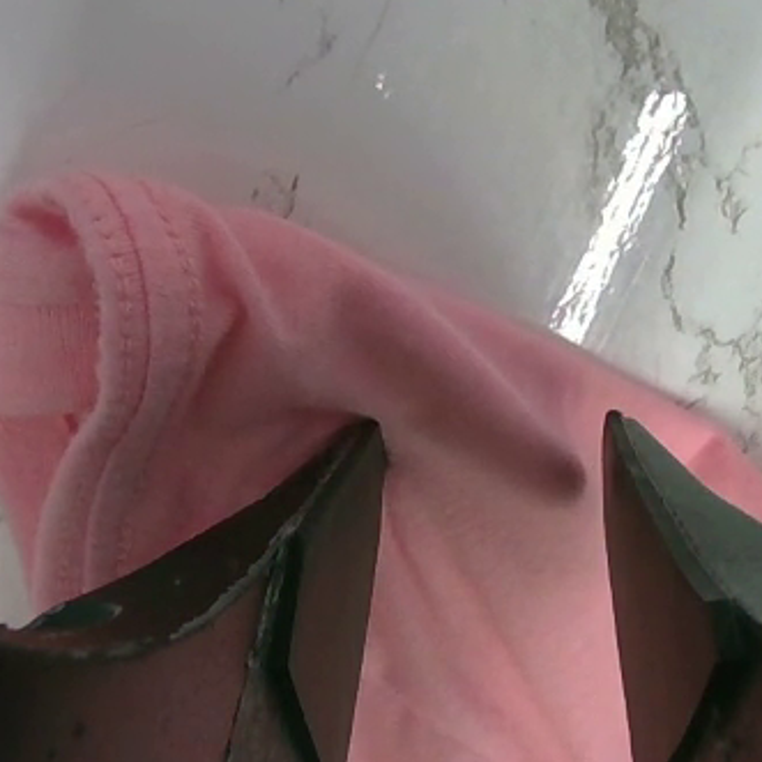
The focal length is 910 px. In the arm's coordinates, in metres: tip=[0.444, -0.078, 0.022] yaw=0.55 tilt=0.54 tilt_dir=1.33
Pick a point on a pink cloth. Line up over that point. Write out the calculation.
Pink cloth: pixel (164, 348)
Going straight down, the gripper lands at: (486, 436)
Gap right in the image ≈ -0.047 m
Gap up in the image ≈ 0.033 m
Image right, in the arm's axes = (cos(yaw), sin(yaw)) = (cos(0.55), sin(0.55)) = (0.853, 0.523)
Image up, in the arm's axes = (-sin(yaw), cos(yaw)) = (-0.523, 0.853)
Move = gap right × image right + gap up × image up = -0.047 × (0.853, 0.523) + 0.033 × (-0.523, 0.853) = (-0.057, 0.004) m
New position = tip + move = (0.444, -0.078) + (-0.057, 0.004) = (0.387, -0.074) m
Distance to move = √((-0.057)² + 0.004²) = 0.057 m
Lined up already (within 0.02 m)? 0.057 ≥ 0.02, so no
